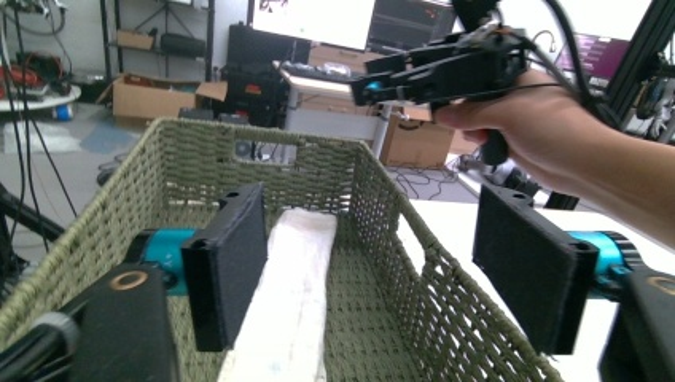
- depth to the cloth at (295,293): 1.1 feet.
- sensor-to-wall at (413,269) distance: 1.0 feet.
- depth to the spot at (18,64): 7.8 feet.
- depth to the spot at (575,182): 0.8 feet.
- the spot at (234,81) camera distance: 9.0 feet.
- closest to lens, the spot at (336,171) or the spot at (174,18): The spot at (336,171).
- 3D distance between the wall at (413,269) and the cloth at (295,293): 0.4 feet.
- nearer of the spot at (222,58) and the spot at (457,191): The spot at (457,191).
